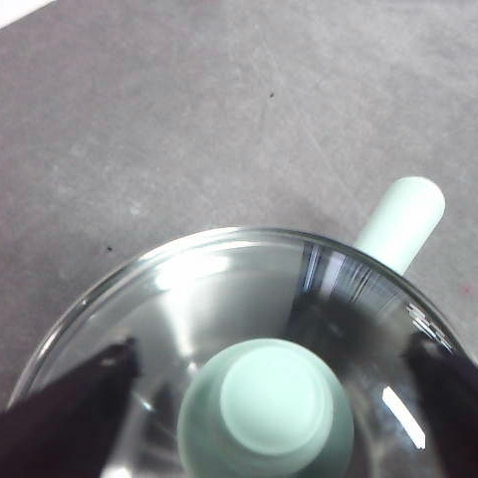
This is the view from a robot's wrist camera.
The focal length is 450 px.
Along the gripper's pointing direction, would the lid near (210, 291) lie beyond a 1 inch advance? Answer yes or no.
yes
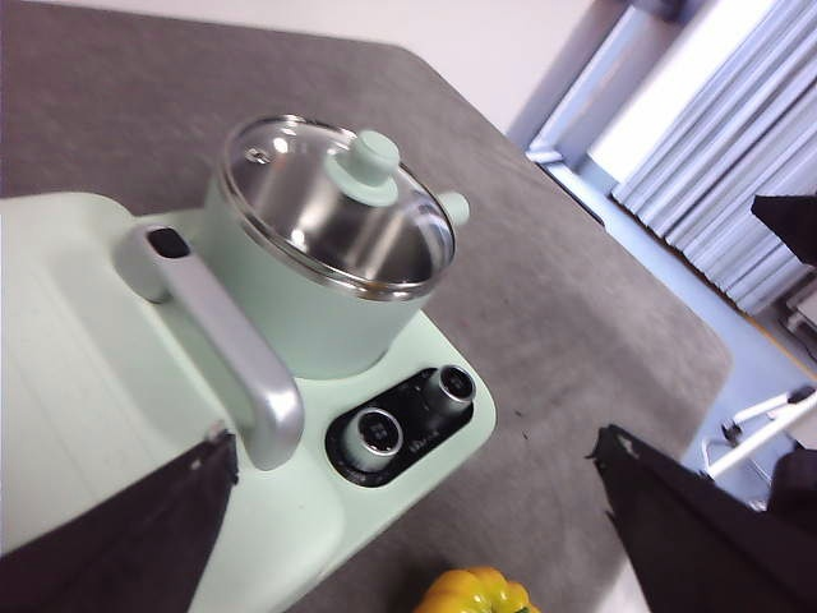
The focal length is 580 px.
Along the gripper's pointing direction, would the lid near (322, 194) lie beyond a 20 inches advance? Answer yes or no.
no
